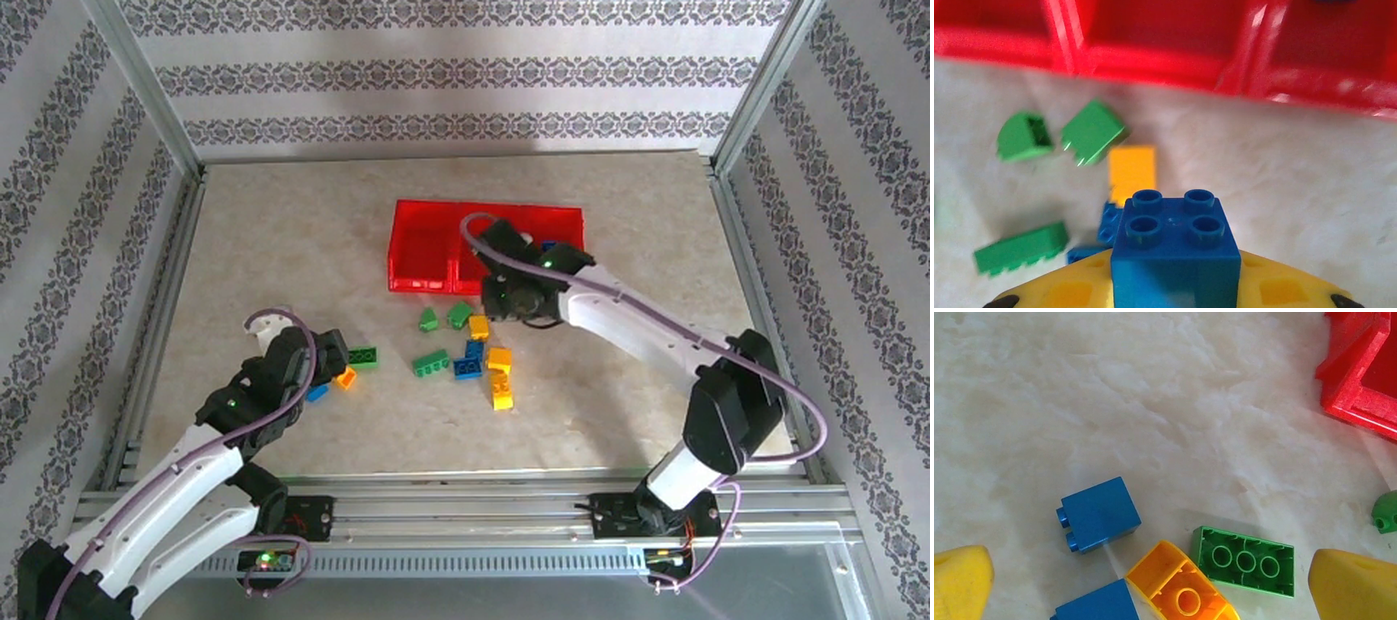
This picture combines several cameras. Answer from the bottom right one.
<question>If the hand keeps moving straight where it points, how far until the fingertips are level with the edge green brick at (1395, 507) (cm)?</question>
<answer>~12.2 cm</answer>
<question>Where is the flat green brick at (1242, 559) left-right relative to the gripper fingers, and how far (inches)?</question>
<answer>right 2.3 in</answer>
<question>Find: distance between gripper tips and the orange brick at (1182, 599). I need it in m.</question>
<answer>~0.091 m</answer>
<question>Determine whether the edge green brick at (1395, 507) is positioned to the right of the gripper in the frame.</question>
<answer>yes</answer>
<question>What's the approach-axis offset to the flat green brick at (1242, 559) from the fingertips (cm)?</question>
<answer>~8.4 cm</answer>
